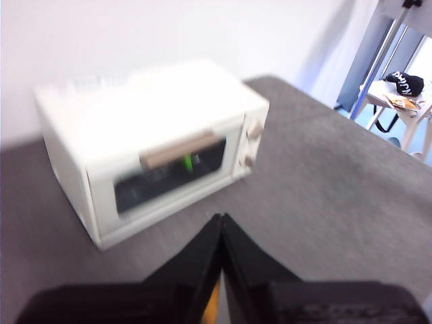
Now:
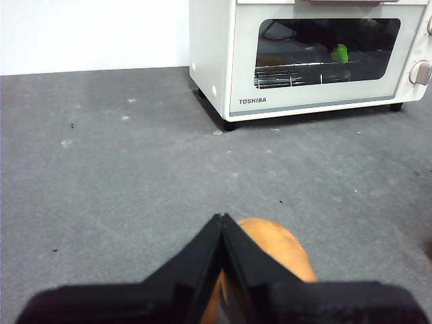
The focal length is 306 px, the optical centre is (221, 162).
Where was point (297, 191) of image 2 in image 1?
hidden
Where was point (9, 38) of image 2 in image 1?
out of view
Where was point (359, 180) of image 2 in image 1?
hidden
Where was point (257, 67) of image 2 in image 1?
[117, 203]
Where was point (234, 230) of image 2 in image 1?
on the gripper
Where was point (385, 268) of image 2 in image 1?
out of view
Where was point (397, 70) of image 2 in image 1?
[230, 161]
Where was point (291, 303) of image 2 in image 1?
on the gripper
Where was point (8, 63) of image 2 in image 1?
out of view
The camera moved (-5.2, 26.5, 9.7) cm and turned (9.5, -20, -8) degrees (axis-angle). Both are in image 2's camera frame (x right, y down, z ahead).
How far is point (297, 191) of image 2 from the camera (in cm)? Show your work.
Match in image 1: hidden, so can't triangulate
Depth ≈ 35.3 cm
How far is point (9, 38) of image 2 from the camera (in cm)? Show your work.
Match in image 1: out of view, so can't triangulate
Depth ≈ 61.1 cm
